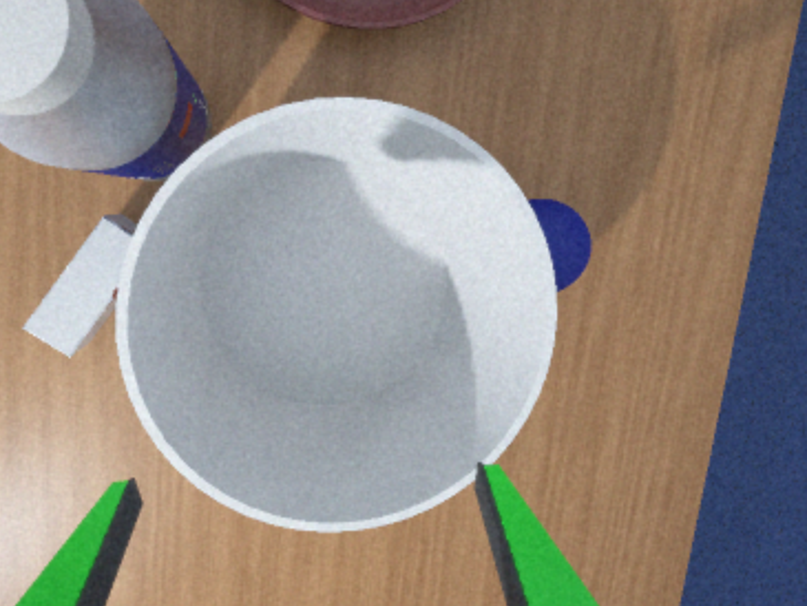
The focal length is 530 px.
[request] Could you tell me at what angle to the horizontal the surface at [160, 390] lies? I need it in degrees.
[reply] 87
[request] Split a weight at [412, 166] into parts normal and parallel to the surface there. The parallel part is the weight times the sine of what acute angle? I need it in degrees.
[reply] 81
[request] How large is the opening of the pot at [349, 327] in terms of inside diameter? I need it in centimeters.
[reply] 12
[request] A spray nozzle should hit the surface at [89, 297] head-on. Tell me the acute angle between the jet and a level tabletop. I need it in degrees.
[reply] 90
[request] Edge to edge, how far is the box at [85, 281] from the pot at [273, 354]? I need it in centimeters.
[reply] 1
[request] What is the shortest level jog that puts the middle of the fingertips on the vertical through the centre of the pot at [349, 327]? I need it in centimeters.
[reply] 3
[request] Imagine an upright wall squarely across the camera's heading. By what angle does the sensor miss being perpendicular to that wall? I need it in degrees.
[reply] 17
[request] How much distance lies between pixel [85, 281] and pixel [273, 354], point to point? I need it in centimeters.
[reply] 8
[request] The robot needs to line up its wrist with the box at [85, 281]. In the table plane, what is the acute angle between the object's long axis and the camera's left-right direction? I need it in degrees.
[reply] 52
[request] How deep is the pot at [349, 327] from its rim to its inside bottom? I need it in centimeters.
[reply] 7
